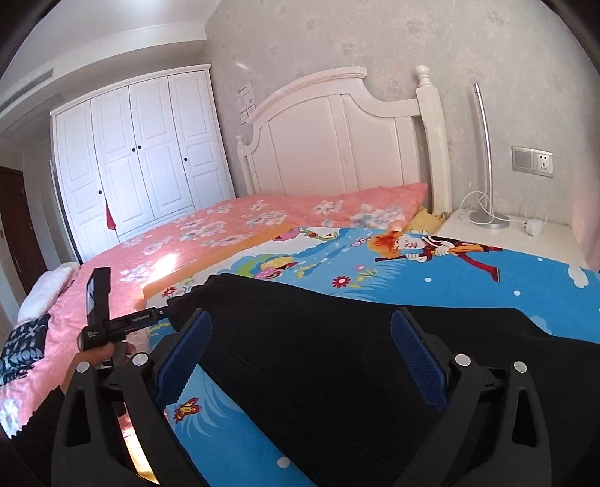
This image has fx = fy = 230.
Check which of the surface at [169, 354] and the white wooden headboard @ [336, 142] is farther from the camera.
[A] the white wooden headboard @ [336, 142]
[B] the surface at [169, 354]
A
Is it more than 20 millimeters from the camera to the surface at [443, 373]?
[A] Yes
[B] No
A
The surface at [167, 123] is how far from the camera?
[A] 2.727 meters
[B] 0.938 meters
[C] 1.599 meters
C
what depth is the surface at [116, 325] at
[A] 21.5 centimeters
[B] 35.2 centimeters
A
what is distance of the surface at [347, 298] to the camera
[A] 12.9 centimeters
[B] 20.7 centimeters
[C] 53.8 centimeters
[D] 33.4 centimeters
D
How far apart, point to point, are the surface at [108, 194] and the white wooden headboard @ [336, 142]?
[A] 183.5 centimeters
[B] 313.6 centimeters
A
